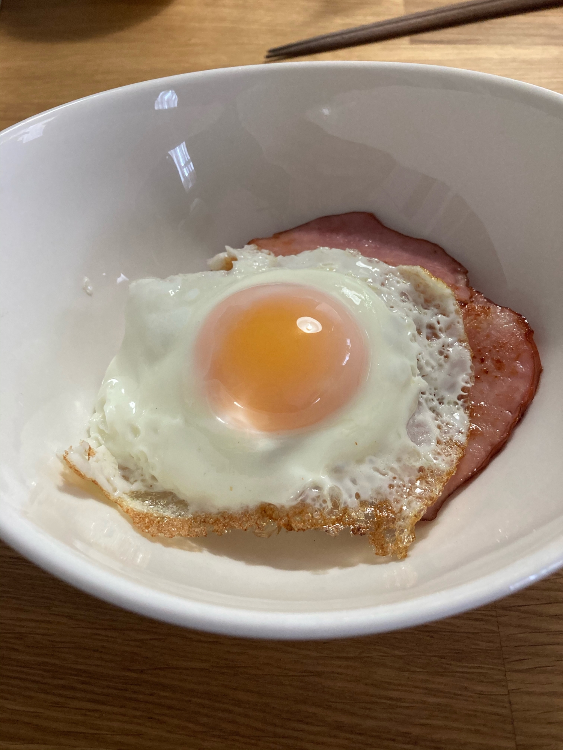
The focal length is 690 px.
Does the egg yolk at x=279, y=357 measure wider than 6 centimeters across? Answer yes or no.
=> No.
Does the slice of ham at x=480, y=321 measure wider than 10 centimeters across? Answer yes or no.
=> No.
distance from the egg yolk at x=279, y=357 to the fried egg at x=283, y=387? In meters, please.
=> Just about 0.008 meters.
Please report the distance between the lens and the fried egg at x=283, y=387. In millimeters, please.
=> Approximately 164 millimeters.
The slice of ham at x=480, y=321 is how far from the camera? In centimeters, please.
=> The depth is 18.5 centimeters.
